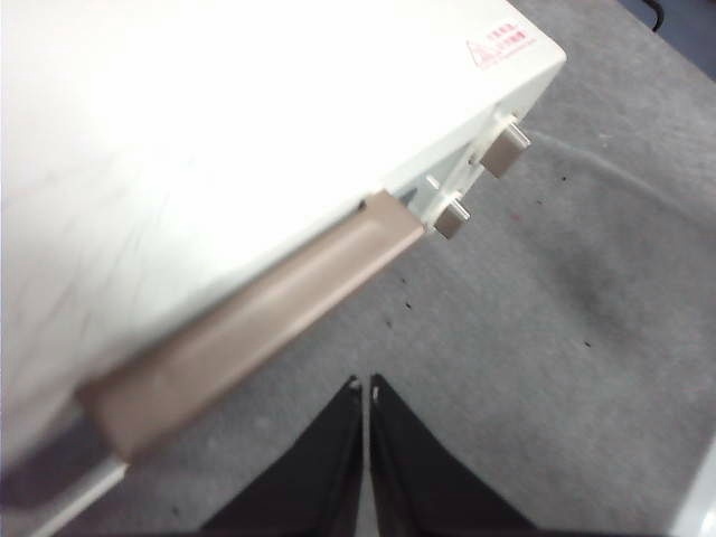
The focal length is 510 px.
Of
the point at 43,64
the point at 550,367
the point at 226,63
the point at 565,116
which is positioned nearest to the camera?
the point at 43,64

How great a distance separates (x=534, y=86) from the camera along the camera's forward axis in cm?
27.6

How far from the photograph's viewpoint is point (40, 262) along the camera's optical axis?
0.494ft

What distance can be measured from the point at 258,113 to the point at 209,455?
227 millimetres

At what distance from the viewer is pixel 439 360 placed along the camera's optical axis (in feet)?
1.315

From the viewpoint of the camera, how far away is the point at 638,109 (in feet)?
2.111

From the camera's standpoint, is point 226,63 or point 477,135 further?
point 477,135

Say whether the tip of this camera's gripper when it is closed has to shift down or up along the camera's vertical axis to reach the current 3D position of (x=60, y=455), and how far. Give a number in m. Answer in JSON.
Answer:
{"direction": "down", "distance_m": 0.039}

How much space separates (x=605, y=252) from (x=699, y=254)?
0.405 ft

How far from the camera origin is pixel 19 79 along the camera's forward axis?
177 mm

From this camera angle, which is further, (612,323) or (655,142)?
(655,142)

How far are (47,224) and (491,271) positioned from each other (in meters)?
0.369

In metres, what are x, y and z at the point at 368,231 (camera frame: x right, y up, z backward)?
(0.001, 0.015, -0.203)

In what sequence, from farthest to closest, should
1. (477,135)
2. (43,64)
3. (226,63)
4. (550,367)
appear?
(550,367), (477,135), (226,63), (43,64)

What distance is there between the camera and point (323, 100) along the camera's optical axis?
21.1 cm

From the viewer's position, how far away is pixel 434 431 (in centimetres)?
37.3

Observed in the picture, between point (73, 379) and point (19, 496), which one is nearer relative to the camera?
point (73, 379)

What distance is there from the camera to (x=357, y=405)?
4.05 inches

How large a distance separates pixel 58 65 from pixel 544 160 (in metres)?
0.476

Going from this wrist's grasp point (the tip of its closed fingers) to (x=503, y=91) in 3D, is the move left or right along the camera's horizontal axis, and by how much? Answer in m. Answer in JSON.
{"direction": "right", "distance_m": 0.066}

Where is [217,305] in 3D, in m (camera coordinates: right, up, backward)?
(-0.051, -0.013, -0.173)

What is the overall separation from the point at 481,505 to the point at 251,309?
12.0 cm

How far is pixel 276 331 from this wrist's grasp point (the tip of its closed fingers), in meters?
0.060

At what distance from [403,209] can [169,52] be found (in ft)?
0.366

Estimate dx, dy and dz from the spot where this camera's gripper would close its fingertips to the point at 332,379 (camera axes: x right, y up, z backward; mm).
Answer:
(-25, -51, -247)

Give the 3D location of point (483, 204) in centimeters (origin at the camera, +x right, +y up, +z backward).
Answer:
(11.4, 6.3, -49.5)

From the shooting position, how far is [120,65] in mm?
192
